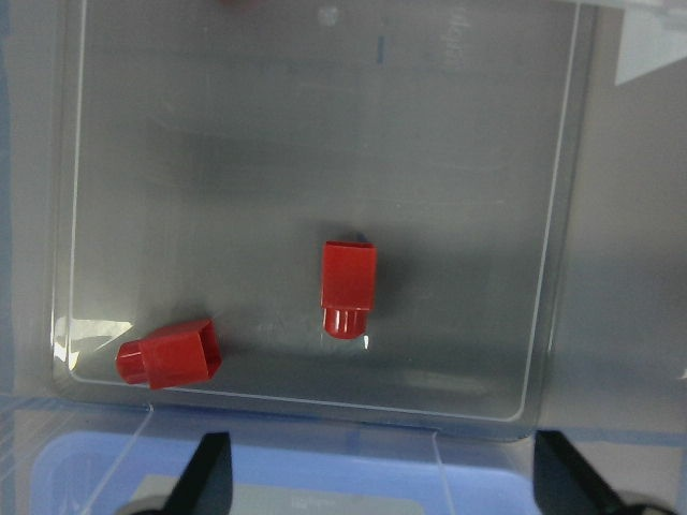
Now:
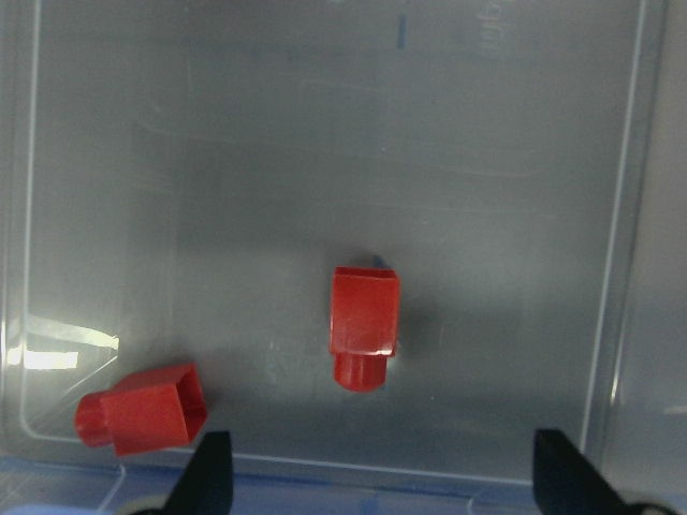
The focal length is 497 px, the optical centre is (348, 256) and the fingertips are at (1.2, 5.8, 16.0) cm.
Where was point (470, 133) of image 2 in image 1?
[436, 134]
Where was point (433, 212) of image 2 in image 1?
[405, 198]
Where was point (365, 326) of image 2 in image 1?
[349, 286]
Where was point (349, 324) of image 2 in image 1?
[336, 284]
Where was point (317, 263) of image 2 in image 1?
[310, 239]
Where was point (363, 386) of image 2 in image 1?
[347, 334]
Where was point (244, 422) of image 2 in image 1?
[250, 367]
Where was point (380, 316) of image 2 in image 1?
[361, 278]
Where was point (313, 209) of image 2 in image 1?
[308, 195]
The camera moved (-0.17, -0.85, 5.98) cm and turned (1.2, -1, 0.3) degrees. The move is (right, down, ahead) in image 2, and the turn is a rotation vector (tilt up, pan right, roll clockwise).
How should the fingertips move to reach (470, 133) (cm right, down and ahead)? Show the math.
In image 1: (436, 134)
Lens distortion: small
Corrected for the turn = (436, 134) rotated by (-1.2, 1, -0.3) degrees = (444, 144)
Shift in x = 444 − 470 = -26 px
Pixels from centre = 444 − 348 = 96 px
Depth = (focal length × move right − pixels from centre × move ahead) ÷ shift = (497 × (-0.17) − 96 × 5.98) ÷ (-26) = (-84.49 − 574.08) ÷ (-26) = -658.57 ÷ (-26) = 25.3 cm
Right of the camera = (x − centre x) × depth ÷ focal length = (470 − 348) × 25.3 ÷ 497 = 6.2 cm
Down from the camera = (y − centre y) × depth ÷ focal length = (133 − 256) × 25.3 ÷ 497 = -6.3 cm
From the fingertips = (right, down, depth) − fingertips = (6.2, -6.3, 25.3) − (1.2, 5.8, 16.0) = (5.0, -12.1, 9.3) cm
Between the fingers? no
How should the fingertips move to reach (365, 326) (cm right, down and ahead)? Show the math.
In image 1: (349, 286)
Lens distortion: small
Corrected for the turn = (349, 286) rotated by (-1.2, 1, -0.3) degrees = (358, 296)
Shift in y = 296 − 326 = -30 px
Pixels from centre = 296 − 256 = 40 px
Depth = (focal length × move down − pixels from centre × move ahead) ÷ shift = (497 × (-0.85) − 40 × 5.98) ÷ (-30) = (-422.45 − 239.2) ÷ (-30) = -661.65 ÷ (-30) = 22.1 cm
Right of the camera = (x − centre x) × depth ÷ focal length = (365 − 348) × 22.1 ÷ 497 = 0.8 cm
Down from the camera = (y − centre y) × depth ÷ focal length = (326 − 256) × 22.1 ÷ 497 = 3.1 cm
From the fingertips = (right, down, depth) − fingertips = (0.8, 3.1, 22.1) − (1.2, 5.8, 16.0) = (-0.4, -2.7, 6.1) cm
Between the fingers? no
